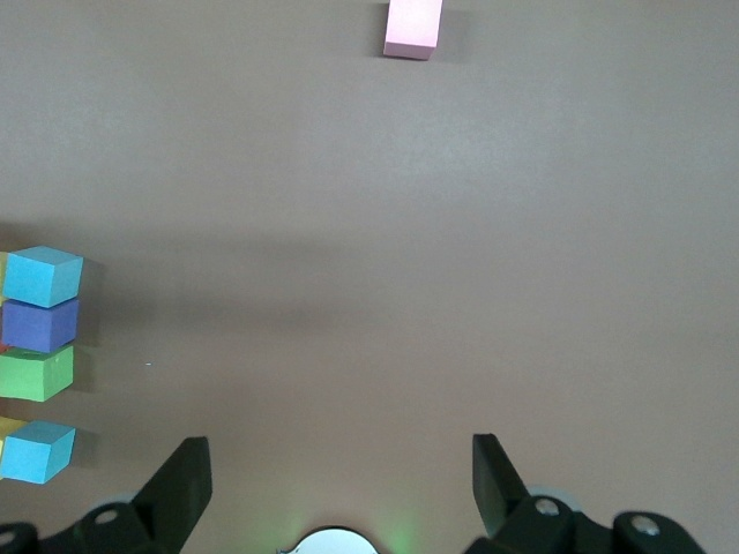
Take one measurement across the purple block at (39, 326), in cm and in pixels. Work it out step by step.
Real size ≈ 6.0 cm
Endpoints: (39, 307), (39, 351)
Size in pixels = 351 - 307 = 44 px
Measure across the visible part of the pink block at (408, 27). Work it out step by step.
Real size ≈ 5.8 cm
Endpoints: (388, 25), (438, 31)
Size in pixels = √((438 - 388)² + (31 - 25)²) = 50 px
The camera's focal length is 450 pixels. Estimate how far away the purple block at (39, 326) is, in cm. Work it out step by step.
Depth = focal length × real size / size in pixels = 450 × 6.0 / 44 = 61.4 cm
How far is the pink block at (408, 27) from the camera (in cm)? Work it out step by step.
Depth = focal length × real size / size in pixels = 450 × 5.8 / 50 = 52.2 cm
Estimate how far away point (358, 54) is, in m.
0.566
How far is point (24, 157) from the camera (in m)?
0.592
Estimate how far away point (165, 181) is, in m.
0.600
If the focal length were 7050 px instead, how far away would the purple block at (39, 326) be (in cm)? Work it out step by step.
Depth = focal length × real size / size in pixels = 7050 × 6.0 / 44 = 961.4 cm
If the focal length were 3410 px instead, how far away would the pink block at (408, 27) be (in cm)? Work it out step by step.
Depth = focal length × real size / size in pixels = 3410 × 5.8 / 50 = 395.6 cm
